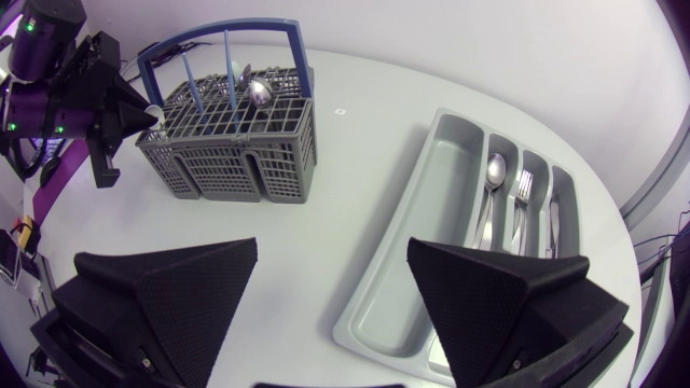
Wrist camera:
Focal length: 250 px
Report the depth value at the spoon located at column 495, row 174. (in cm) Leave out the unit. 31.8
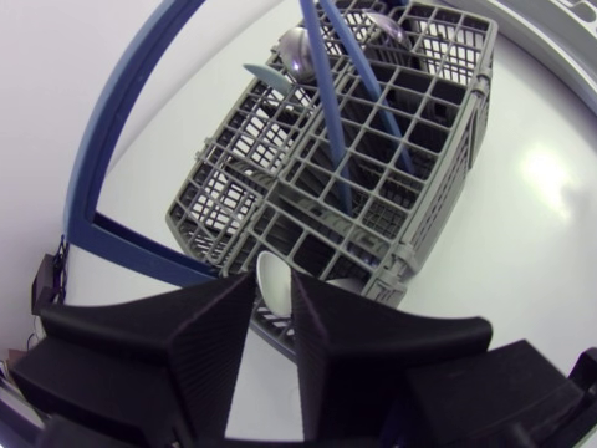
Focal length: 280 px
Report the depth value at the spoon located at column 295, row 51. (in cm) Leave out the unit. 13.9
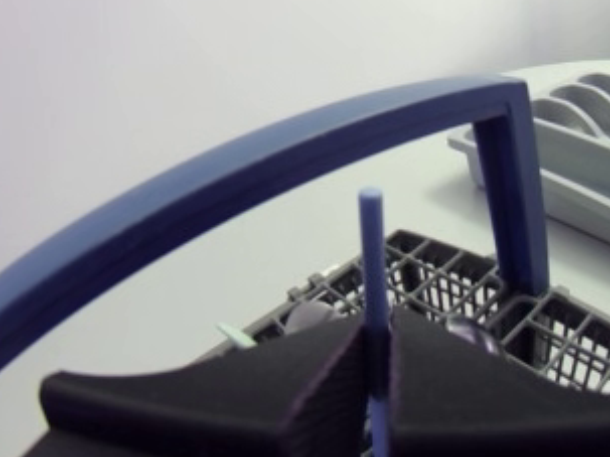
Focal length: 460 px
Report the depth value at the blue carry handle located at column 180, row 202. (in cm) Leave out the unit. 7.6
